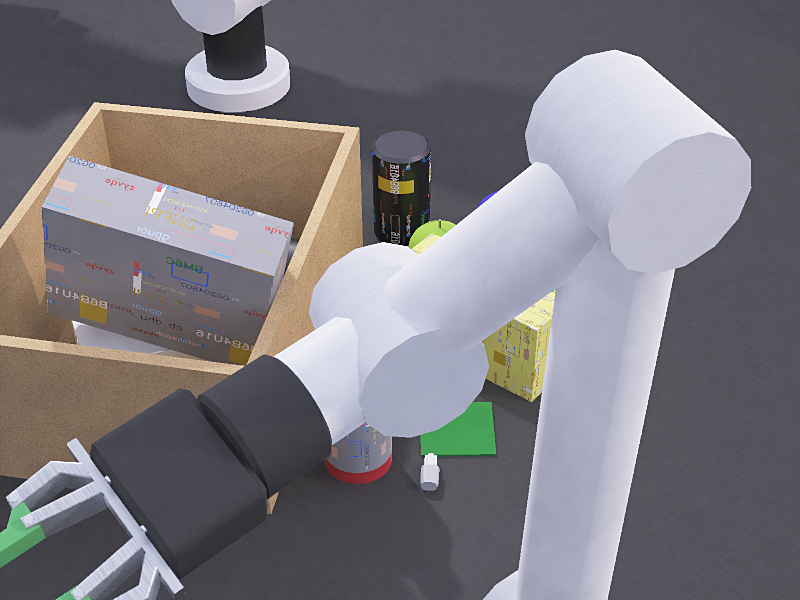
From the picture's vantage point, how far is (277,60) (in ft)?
5.721

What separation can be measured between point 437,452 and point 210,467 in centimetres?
57.1

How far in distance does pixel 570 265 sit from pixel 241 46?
1124mm

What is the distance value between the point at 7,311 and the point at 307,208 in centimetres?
35.7

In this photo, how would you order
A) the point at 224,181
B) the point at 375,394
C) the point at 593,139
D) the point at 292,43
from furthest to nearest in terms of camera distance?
the point at 292,43
the point at 224,181
the point at 375,394
the point at 593,139

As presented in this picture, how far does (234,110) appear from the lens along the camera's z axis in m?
1.696

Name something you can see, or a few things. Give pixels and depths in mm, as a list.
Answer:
- can [400,185]: 1408 mm
- box [160,262]: 1097 mm

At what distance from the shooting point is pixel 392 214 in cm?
143.5

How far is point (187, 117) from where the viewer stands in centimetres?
136.9

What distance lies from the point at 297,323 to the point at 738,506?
0.439 meters

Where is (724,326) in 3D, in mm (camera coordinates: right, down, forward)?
(348, 28, 1354)

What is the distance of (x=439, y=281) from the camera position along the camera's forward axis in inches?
26.27

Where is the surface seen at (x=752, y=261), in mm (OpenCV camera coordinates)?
(403, -44, 1442)

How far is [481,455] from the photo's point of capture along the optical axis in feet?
3.962

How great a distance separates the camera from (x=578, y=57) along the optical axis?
5.959 feet

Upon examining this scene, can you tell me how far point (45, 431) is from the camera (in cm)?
114.1

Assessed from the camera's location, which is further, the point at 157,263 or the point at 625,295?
the point at 157,263
